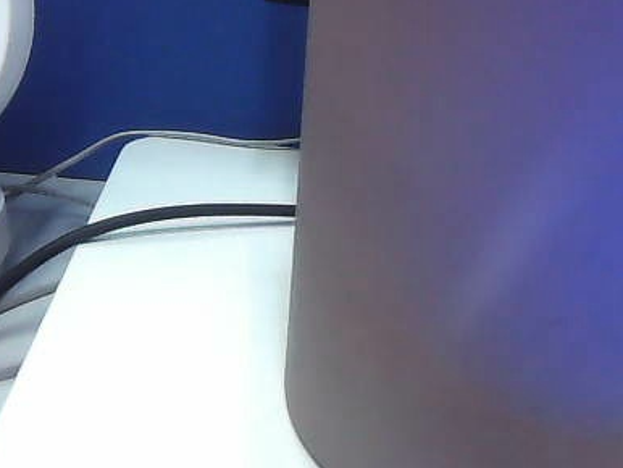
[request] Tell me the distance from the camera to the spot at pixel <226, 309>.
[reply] The depth is 36.7 centimeters.
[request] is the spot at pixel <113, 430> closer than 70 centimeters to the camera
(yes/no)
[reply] yes
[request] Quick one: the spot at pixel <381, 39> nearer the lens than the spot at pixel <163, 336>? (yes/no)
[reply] yes
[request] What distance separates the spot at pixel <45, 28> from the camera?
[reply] Maybe 59.0 centimeters.
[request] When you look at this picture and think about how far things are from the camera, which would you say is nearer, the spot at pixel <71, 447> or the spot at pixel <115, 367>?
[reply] That's the spot at pixel <71, 447>.
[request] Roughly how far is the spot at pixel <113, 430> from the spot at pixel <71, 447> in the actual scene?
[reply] ~1.7 centimeters
